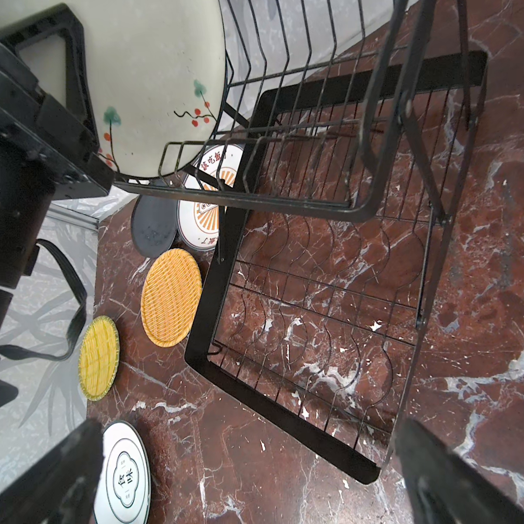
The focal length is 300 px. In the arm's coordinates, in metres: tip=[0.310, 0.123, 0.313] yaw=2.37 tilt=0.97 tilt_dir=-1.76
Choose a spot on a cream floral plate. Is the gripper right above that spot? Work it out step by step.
Cream floral plate: at (153, 42)
Spot straight below the gripper: (417, 378)
Gap right in the image: about -0.097 m
Gap up in the image: about 0.243 m
Image right, in the arm's axes = (cos(yaw), sin(yaw)) = (cos(2.37), sin(2.37)) = (-0.717, 0.697)
Image up, in the arm's axes = (-sin(yaw), cos(yaw)) = (-0.697, -0.717)
Move = gap right * image right + gap up * image up = -0.097 * (-0.717, 0.697) + 0.243 * (-0.697, -0.717) = (-0.100, -0.242) m
Target = tip + move = (0.310, 0.123) + (-0.100, -0.242) = (0.210, -0.119) m
Length of the move = sqrt((-0.100)^2 + (-0.242)^2) = 0.262 m
Lined up (within 0.02 m)? 0.262 >= 0.02, so no
